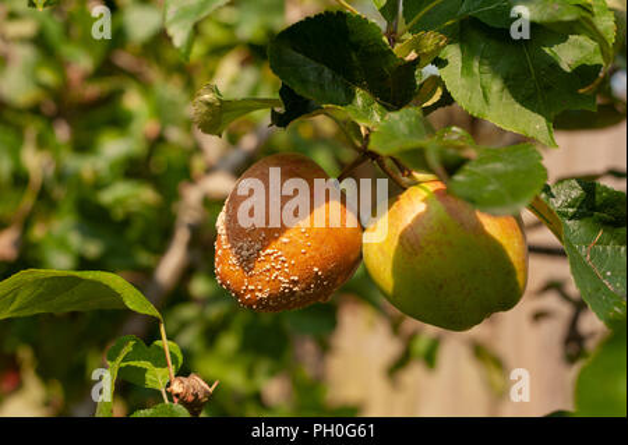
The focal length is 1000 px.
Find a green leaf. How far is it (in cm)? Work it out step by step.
Location: (521, 77)
Endpoints: (441, 69), (591, 83)
Size in the image = √((591 - 441)² + (83 - 69)²) = 151 px
Real size ≈ 6.3 cm
Depth = focal length · real size / size in the image = 1000 · 6.3 / 151 = 41.7 cm
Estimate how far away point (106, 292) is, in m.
0.432
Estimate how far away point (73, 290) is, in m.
0.428
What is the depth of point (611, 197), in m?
0.425
